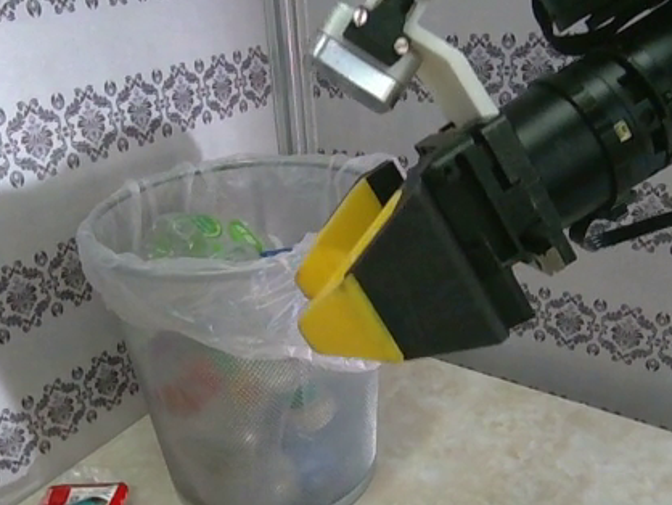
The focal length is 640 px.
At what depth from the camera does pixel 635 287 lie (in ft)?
2.204

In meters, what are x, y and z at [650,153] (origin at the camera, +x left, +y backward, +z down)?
(-0.116, -0.249, -0.036)

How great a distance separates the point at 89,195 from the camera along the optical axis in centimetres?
61.7

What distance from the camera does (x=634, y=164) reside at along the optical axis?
249mm

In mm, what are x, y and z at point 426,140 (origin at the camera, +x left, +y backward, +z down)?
(-36, -263, -44)

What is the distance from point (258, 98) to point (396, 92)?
56.8 cm

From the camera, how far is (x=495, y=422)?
0.684 metres

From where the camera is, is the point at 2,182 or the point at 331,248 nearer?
the point at 331,248

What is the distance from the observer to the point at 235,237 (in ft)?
1.816

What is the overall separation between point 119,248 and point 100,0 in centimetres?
23.6

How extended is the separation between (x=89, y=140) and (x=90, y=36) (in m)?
0.095

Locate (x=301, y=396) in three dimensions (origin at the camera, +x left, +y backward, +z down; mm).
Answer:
(28, -494, 114)

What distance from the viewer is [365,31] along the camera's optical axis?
238 millimetres

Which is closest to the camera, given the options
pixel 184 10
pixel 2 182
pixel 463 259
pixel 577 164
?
pixel 463 259

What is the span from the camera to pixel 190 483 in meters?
0.554

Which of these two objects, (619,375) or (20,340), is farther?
(619,375)

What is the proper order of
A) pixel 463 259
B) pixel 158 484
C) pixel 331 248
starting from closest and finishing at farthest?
pixel 463 259 < pixel 331 248 < pixel 158 484

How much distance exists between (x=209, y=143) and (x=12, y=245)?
260mm

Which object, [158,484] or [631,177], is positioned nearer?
[631,177]

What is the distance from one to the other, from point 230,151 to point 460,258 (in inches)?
23.50

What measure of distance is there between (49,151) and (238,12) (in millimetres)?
287

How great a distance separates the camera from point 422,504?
579mm

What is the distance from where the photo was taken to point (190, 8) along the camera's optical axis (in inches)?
26.85
